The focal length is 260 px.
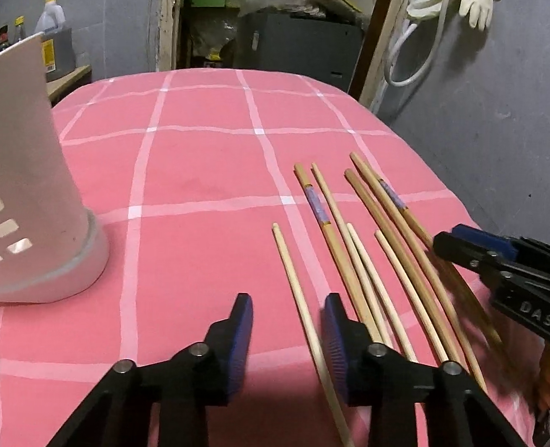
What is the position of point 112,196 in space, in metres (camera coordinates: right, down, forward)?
(-0.119, -0.021, 0.160)

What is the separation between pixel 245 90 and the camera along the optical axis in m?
0.307

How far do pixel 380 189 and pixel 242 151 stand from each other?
124 millimetres

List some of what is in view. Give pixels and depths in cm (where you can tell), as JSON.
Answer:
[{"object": "dark cabinet", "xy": [296, 45], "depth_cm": 94.2}, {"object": "white perforated holder", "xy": [11, 171]}, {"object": "pink checked tablecloth", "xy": [200, 162], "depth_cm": 19.8}]

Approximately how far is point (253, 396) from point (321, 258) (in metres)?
0.091

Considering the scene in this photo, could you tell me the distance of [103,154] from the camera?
18.4 centimetres

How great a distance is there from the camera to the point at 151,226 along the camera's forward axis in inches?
5.98

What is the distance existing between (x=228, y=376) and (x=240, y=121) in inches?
9.47

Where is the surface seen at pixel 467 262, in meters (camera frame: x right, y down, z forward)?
(0.125, 0.024, 0.133)

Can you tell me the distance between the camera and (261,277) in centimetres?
14.1

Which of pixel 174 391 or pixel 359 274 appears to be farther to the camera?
pixel 359 274

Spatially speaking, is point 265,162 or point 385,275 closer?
point 385,275

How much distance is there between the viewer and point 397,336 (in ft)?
0.412

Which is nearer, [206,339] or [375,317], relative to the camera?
[206,339]

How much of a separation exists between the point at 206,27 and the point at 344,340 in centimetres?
204.3

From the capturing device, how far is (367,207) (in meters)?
0.199

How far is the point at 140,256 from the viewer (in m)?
0.137

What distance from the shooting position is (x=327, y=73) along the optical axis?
109.0 cm
